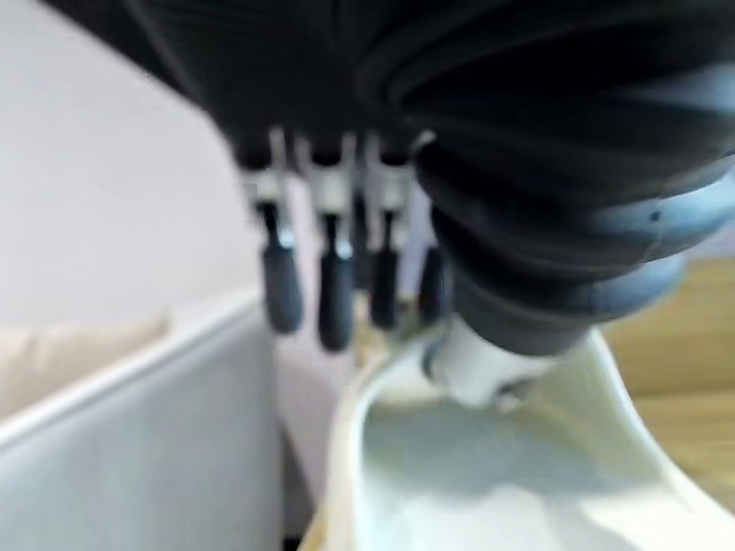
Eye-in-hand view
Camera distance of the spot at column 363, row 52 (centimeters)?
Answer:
6.3 cm
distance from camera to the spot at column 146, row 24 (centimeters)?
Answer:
6.9 cm
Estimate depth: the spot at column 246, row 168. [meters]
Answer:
0.117 m
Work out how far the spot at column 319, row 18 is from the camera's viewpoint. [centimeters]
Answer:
6.1 cm
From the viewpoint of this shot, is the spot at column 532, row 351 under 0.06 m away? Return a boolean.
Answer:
false
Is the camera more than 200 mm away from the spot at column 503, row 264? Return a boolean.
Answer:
false
